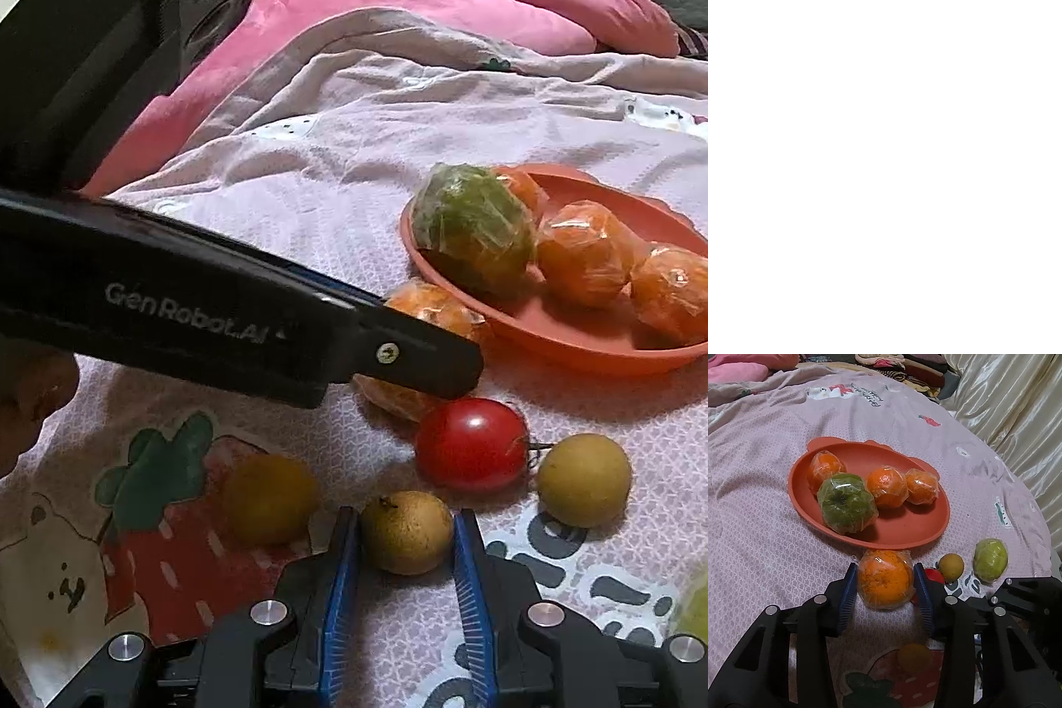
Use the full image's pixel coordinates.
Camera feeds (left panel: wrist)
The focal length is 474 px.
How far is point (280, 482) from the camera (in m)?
0.12
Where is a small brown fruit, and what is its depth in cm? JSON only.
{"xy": [409, 532], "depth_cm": 11.0}
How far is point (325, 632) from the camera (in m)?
0.07
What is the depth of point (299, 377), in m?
0.08
